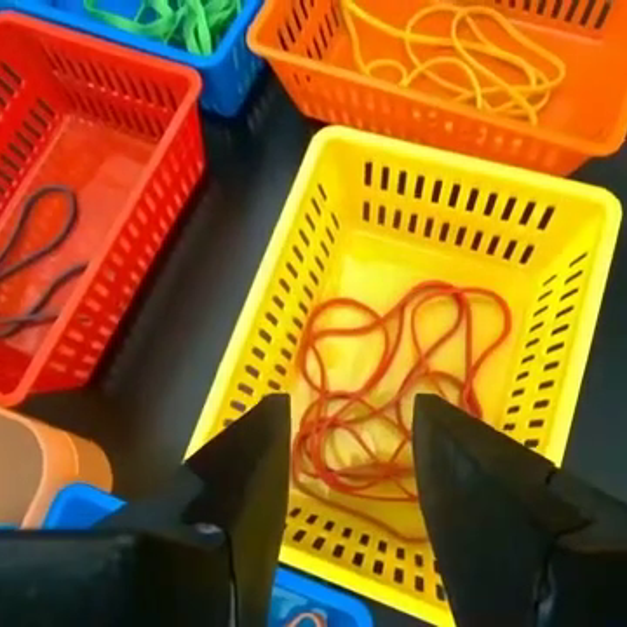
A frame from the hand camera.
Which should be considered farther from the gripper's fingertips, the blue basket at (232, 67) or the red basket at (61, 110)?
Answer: red basket
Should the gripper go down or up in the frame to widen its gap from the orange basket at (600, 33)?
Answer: down
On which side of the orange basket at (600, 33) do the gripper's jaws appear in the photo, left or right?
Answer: left
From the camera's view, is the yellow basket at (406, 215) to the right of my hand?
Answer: Yes.
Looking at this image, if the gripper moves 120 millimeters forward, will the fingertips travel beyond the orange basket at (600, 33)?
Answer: No.
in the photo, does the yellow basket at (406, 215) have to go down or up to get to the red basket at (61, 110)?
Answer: up
